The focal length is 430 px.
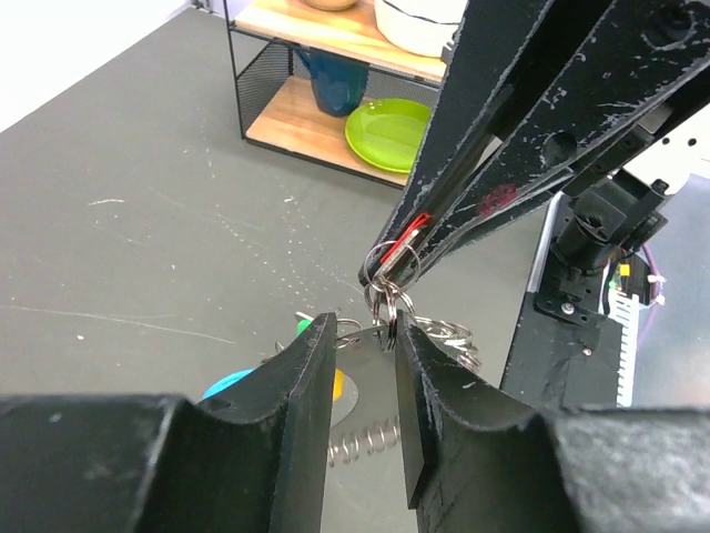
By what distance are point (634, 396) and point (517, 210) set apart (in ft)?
1.28

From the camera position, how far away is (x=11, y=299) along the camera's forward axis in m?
0.44

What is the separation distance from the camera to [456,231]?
129 mm

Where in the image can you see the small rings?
(385, 305)

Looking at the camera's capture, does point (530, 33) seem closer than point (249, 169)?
Yes

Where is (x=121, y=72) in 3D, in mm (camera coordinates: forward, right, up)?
(667, -372, 302)

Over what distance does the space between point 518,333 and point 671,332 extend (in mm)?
184

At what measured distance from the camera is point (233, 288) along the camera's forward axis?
47.5cm

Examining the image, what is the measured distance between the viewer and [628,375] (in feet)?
1.50

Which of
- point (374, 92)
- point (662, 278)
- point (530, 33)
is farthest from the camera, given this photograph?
point (374, 92)

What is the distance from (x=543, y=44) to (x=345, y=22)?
44.9 centimetres

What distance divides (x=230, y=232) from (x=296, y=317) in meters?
0.14

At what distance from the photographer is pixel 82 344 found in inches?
16.69

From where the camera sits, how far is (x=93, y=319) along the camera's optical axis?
1.443 feet

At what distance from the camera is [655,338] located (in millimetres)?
487

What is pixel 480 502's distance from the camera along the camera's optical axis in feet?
0.17

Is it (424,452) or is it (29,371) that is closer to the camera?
(424,452)

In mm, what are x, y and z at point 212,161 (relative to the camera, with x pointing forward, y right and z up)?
(578, -198, 141)
